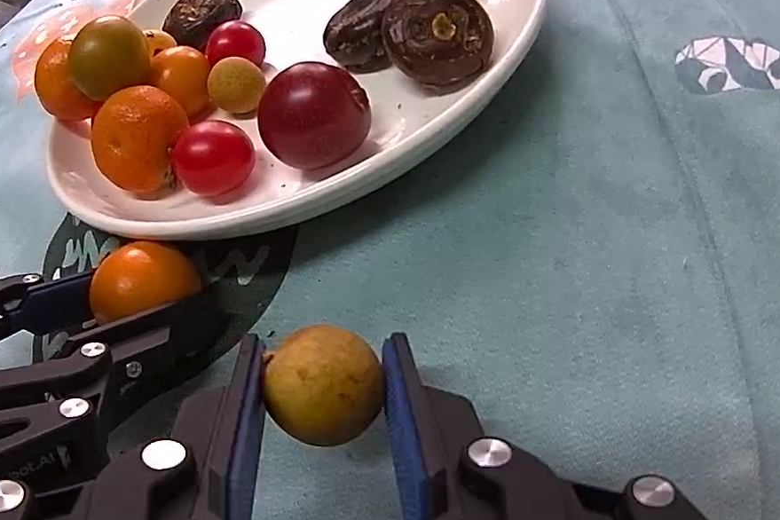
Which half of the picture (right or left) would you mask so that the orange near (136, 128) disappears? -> left
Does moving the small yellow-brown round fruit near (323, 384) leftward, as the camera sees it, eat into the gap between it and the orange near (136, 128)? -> yes
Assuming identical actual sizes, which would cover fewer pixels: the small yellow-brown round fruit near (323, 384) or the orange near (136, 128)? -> the orange
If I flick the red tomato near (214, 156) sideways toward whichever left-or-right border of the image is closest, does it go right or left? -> left
